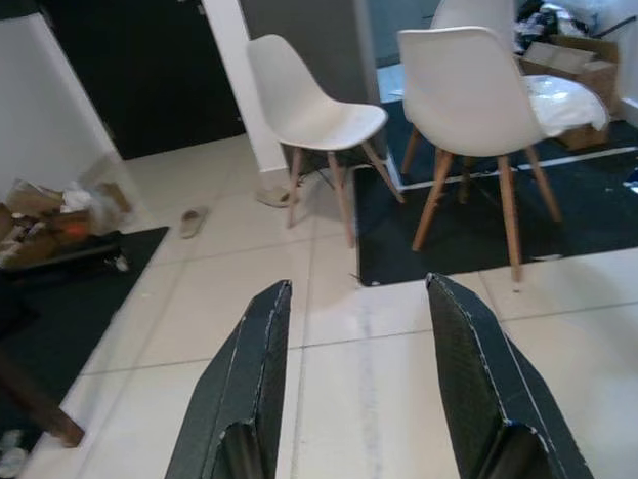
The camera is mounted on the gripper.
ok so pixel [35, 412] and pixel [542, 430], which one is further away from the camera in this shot That would be pixel [35, 412].
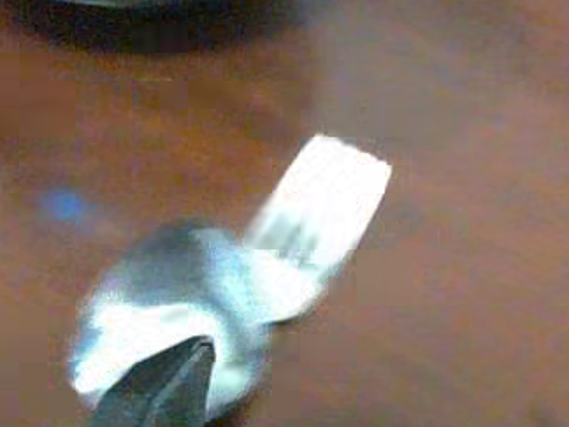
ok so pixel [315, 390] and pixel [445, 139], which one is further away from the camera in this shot That would be pixel [445, 139].
